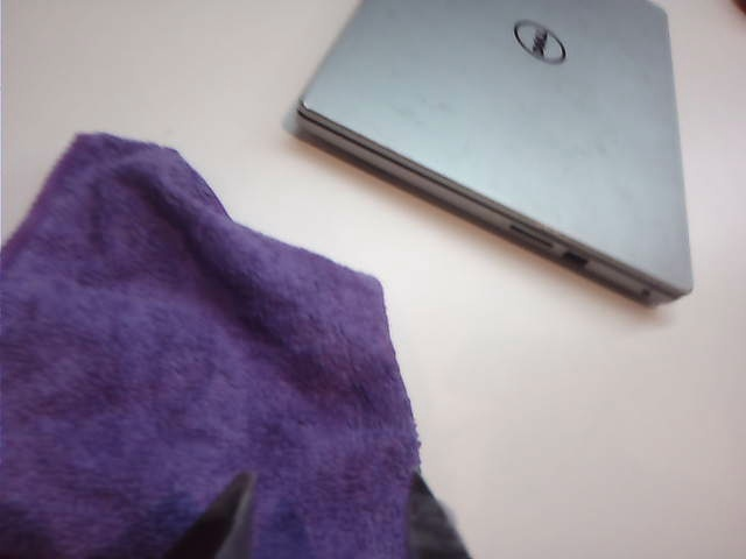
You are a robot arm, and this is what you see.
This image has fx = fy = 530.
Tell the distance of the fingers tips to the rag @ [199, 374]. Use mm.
85
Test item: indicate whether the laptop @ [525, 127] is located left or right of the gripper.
right
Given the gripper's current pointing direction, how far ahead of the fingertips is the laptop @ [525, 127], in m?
0.242
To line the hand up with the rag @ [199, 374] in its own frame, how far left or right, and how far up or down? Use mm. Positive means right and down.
[-48, 26]
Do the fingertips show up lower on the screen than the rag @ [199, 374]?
yes
